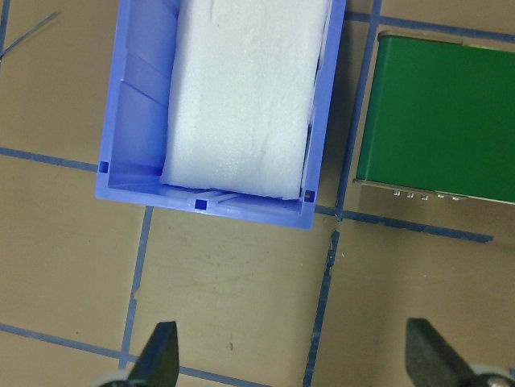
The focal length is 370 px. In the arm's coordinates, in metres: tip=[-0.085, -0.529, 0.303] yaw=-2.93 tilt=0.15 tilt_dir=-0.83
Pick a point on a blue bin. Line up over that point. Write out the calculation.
Blue bin: pixel (133, 149)
Going straight down, the gripper lands at: (291, 245)
Gap right in the image ~ -0.157 m
Gap up in the image ~ 0.111 m
Image right, in the arm's axes = (cos(yaw), sin(yaw)) = (cos(-2.93), sin(-2.93)) = (-0.978, -0.210)
Image up, in the arm's axes = (-sin(yaw), cos(yaw)) = (0.210, -0.978)
Move = gap right * image right + gap up * image up = -0.157 * (-0.978, -0.210) + 0.111 * (0.210, -0.978) = (0.177, -0.076) m
New position = tip + move = (-0.085, -0.529) + (0.177, -0.076) = (0.092, -0.605) m
Length of the move = sqrt(0.177**2 + (-0.076)**2) = 0.193 m
Lined up to begin with (within 0.02 m)? 0.193 >= 0.02, so no
